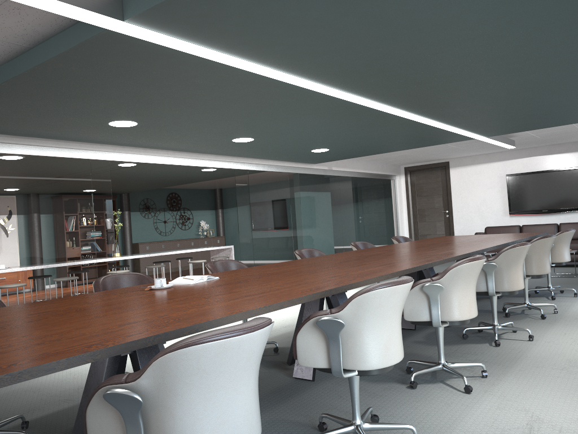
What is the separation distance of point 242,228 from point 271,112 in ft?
10.2

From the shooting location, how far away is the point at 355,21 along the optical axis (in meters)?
2.56

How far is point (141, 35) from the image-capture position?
2.52 metres

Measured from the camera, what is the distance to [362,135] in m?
6.06

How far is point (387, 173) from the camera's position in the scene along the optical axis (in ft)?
35.7

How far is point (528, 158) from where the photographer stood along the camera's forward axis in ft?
32.1

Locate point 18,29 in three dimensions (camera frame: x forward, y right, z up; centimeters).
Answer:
(275, -149, 103)

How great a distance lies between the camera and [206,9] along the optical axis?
2302mm

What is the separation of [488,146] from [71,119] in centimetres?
725

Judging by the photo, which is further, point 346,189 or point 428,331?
point 346,189

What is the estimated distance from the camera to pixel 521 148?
980 cm

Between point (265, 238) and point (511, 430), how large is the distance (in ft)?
18.3

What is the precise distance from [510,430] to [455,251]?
1.95m

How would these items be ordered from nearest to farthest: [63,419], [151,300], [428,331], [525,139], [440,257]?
[151,300]
[63,419]
[440,257]
[428,331]
[525,139]

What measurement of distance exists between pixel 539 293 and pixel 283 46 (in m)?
4.74

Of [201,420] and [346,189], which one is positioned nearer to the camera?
[201,420]

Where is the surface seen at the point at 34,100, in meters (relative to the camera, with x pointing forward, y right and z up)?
(3.59, -1.83, 0.84)

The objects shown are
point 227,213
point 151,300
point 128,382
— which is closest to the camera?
point 128,382

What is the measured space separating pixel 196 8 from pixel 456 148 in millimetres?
7597

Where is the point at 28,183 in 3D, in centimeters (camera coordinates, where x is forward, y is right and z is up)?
(492, -256, 33)

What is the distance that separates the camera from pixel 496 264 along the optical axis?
378cm

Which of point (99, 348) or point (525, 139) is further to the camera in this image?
point (525, 139)

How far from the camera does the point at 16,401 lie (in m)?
3.24
